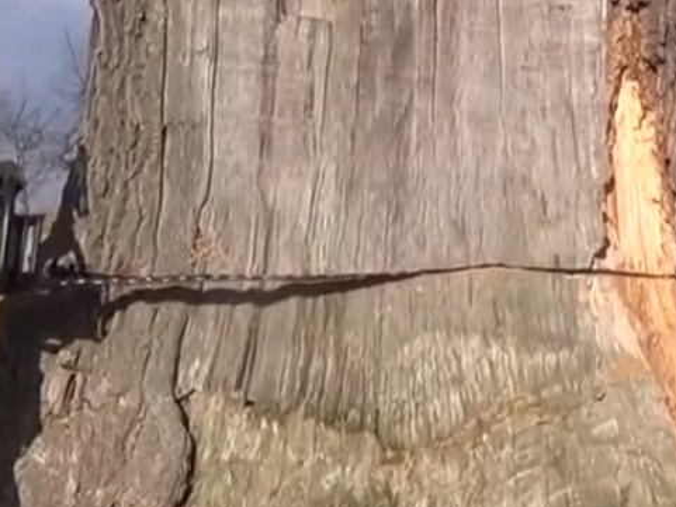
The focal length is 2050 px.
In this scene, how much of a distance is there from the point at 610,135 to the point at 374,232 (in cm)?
59

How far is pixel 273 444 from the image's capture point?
15.8ft

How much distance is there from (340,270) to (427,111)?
0.42 meters

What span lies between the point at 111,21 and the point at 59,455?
1.10 meters

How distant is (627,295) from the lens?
4.81 meters

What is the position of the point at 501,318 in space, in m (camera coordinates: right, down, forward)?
(0.38, 0.15, 4.73)

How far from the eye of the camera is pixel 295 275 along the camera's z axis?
4.82 metres

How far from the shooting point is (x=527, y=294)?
4.74m

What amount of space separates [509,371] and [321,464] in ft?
1.60

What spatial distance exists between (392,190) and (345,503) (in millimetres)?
734

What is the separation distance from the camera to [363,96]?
475 cm

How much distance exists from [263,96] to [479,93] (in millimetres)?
511

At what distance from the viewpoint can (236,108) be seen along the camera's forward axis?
4861 mm

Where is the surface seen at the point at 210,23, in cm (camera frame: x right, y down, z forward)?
(-31, -55, 489)

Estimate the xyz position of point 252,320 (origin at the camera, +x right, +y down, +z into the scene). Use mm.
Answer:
(-205, 161, 4887)

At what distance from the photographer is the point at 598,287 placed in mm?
4771

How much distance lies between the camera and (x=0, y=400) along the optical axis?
5413 millimetres

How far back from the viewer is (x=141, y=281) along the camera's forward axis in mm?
4982
